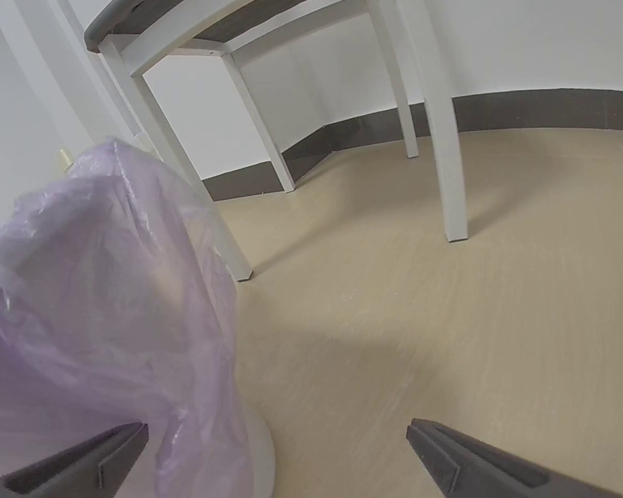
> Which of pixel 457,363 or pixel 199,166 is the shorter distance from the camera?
pixel 457,363
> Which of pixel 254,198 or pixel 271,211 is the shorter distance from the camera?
pixel 271,211
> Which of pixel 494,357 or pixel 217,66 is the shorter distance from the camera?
pixel 494,357
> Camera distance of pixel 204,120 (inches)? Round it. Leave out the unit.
30
